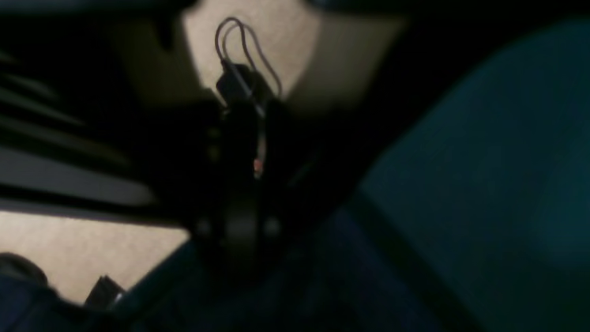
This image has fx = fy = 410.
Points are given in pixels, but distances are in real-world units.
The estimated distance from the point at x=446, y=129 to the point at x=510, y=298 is 2.1 inches.
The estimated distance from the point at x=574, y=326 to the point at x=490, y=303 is 0.8 inches.
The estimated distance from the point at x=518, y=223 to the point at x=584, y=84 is 1.7 inches.
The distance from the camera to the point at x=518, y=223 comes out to 5.0 inches.
